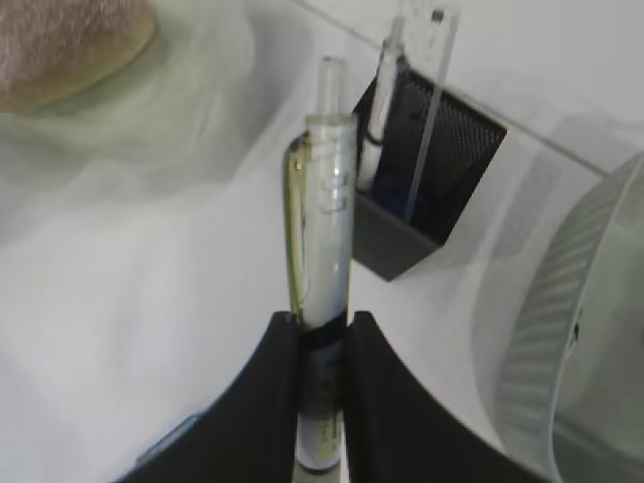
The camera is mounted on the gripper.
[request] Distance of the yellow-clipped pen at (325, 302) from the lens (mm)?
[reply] 108 millimetres, roughly.
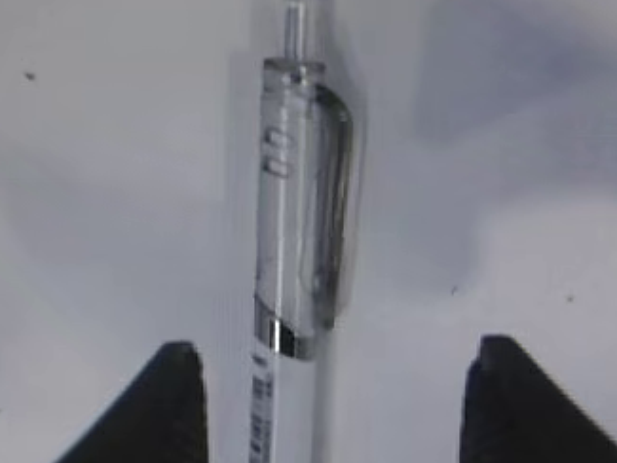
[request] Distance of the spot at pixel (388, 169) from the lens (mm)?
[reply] 164 millimetres, roughly.
